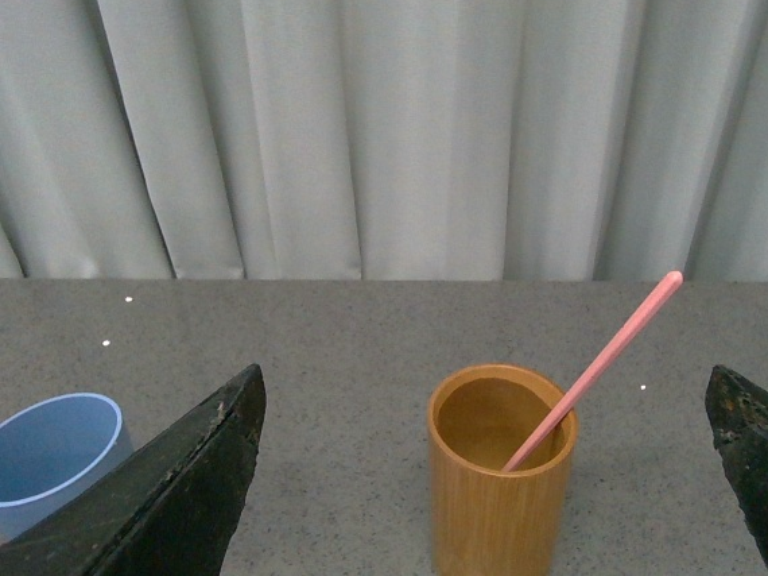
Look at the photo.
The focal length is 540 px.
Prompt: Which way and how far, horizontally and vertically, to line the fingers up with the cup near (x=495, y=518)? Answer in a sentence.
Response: To aim the arm at the cup near (x=495, y=518), jog it 2.6 centimetres right and 19.2 centimetres down.

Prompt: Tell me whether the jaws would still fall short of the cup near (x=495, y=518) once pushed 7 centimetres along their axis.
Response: yes

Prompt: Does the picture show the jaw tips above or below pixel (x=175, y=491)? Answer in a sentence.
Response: The jaw tips appear above pixel (x=175, y=491) in the picture.

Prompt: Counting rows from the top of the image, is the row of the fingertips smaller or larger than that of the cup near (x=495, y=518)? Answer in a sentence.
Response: The row number is smaller for the fingertips.

